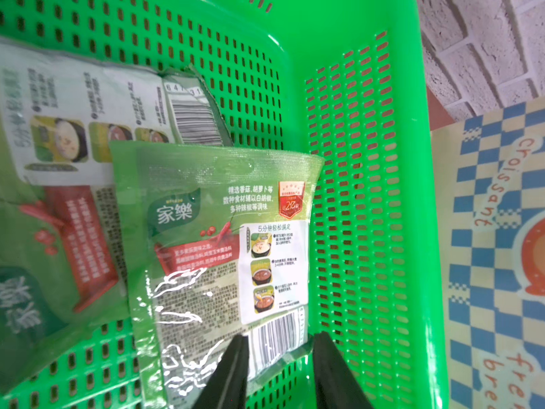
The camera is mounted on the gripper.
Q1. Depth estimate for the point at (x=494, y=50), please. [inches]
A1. Roughly 13.2 in.

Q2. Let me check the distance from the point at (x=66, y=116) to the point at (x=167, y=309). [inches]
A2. Roughly 3.7 in.

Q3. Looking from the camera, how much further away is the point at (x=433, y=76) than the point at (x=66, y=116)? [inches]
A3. Roughly 11.6 in.

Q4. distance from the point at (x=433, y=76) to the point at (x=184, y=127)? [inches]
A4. Roughly 18.2 in.

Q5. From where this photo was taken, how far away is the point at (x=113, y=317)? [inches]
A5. Roughly 4.2 in.

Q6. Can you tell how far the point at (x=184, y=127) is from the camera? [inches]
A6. Roughly 5.2 in.

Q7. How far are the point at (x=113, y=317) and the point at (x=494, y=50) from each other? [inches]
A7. Roughly 21.3 in.

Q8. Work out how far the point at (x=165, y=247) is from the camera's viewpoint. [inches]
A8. Roughly 4.6 in.

